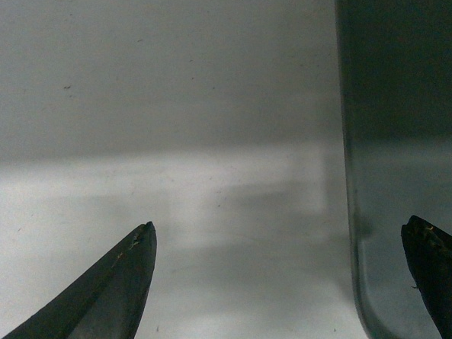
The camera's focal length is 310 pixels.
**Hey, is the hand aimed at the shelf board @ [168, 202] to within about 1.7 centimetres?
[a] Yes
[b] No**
b

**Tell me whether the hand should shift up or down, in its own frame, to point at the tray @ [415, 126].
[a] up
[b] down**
a

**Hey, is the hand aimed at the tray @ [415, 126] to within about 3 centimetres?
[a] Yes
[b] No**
b

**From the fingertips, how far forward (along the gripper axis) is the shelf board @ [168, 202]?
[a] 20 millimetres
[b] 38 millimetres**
a

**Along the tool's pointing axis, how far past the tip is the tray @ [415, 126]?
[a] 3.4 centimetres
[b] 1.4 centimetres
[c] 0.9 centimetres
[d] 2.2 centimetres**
a

